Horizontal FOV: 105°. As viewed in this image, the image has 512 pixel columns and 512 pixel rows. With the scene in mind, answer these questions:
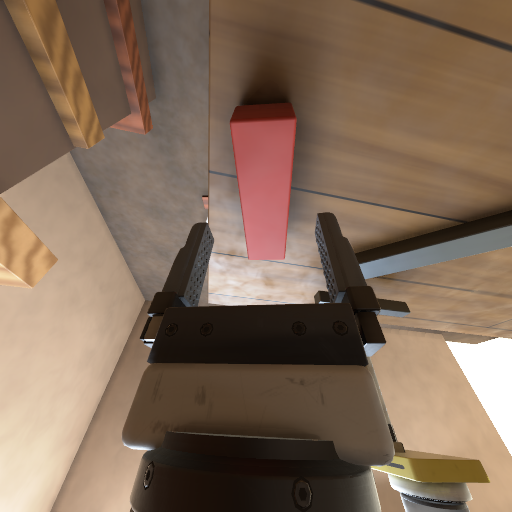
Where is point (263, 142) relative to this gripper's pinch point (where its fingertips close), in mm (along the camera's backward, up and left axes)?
(6, 53, -1)

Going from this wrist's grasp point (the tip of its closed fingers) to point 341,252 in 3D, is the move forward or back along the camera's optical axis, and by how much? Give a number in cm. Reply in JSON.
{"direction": "back", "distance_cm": 3.4}

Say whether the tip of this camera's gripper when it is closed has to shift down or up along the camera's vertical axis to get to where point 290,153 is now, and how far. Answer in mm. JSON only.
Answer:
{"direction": "up", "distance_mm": 48}

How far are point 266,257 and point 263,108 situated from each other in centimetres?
12.7

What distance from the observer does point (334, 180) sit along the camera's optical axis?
17.7 cm

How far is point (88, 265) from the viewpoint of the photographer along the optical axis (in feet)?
3.81

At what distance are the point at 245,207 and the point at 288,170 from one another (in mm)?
44

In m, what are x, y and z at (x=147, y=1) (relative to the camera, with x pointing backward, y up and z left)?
(-0.586, 0.765, 0.326)

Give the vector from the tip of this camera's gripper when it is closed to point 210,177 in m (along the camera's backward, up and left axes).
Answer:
(-0.050, 0.053, 0.046)

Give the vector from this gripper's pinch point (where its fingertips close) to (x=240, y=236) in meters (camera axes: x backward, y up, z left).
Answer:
(-0.105, 0.004, 0.022)

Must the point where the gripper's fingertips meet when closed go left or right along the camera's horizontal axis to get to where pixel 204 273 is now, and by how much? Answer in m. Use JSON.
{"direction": "left", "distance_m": 0.034}

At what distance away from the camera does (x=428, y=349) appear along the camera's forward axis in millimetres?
2309

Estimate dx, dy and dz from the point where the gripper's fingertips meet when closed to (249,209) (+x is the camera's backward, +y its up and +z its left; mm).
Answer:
(-33, 20, 9)

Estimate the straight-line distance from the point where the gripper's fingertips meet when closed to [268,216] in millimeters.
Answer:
41

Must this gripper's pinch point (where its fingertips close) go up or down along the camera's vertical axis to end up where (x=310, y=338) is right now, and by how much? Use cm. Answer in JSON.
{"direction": "down", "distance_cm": 4.5}

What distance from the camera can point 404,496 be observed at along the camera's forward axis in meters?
0.40

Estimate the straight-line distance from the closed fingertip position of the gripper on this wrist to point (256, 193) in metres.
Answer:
0.04

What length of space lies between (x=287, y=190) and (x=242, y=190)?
0.03 meters

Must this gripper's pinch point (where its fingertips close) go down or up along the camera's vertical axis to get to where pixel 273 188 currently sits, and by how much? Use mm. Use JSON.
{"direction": "up", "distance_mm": 32}

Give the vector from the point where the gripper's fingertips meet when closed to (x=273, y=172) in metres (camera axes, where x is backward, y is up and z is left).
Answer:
(-0.008, 0.040, -0.009)
